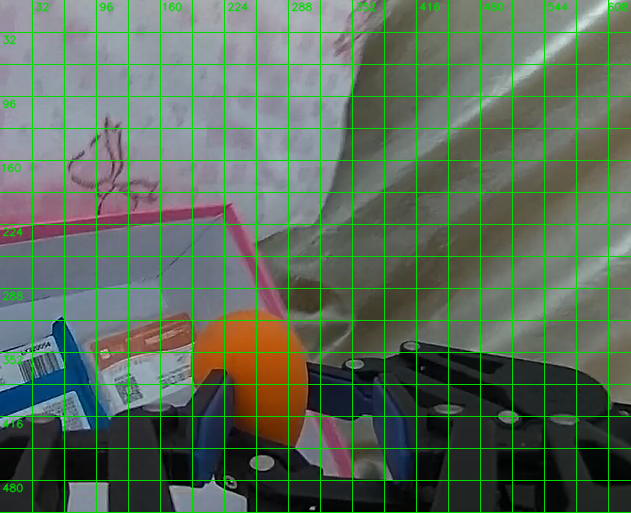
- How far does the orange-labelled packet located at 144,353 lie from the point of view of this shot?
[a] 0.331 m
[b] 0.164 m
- [a]
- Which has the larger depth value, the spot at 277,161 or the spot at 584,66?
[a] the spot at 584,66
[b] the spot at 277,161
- [a]
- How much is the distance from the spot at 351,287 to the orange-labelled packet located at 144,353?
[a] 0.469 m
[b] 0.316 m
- [a]
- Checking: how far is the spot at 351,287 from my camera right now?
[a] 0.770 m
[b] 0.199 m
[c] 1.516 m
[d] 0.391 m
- [a]
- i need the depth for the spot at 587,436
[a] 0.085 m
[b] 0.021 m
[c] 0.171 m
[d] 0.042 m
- [a]
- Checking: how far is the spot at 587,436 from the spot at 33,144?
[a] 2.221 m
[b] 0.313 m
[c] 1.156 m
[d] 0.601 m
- [b]
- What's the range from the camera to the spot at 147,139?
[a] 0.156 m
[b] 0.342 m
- [b]
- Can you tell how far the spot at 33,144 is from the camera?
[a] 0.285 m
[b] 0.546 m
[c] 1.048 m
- [a]
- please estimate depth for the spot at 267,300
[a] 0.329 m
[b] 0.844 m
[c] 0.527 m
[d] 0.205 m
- [a]
